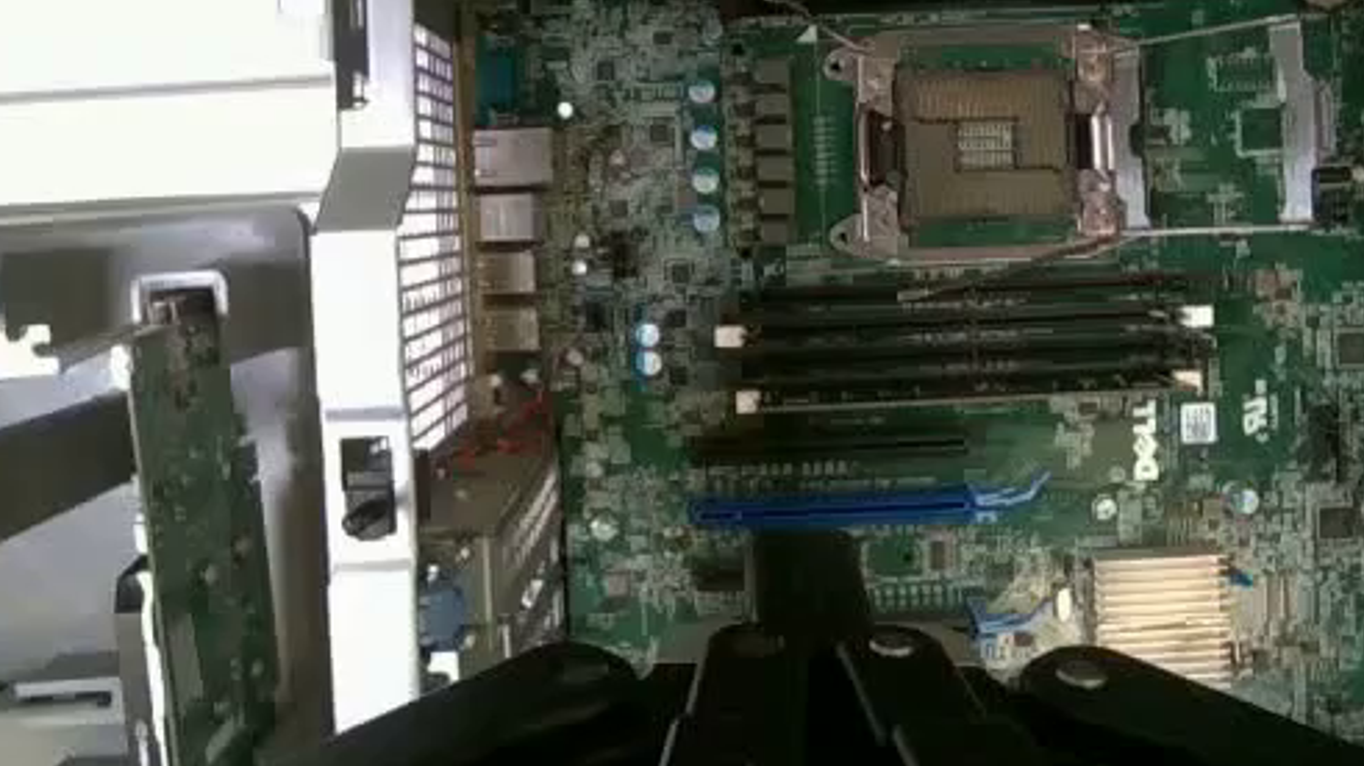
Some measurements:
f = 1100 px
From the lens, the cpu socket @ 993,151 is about 35.3 centimeters away.
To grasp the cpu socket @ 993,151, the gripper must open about 8.6 centimeters.
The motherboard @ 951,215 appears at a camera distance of 35.2 centimeters.
